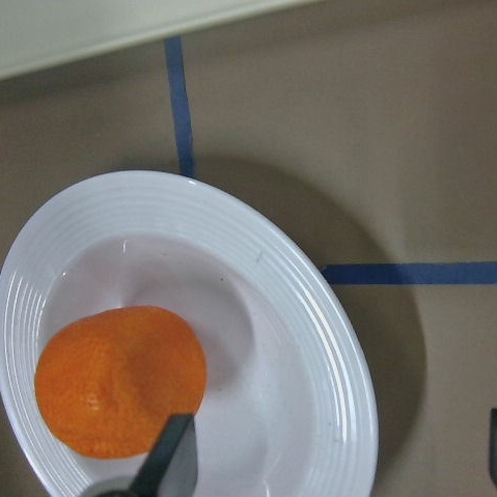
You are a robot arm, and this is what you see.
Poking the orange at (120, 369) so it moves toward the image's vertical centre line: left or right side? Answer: left
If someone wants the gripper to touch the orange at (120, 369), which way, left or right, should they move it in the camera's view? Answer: left
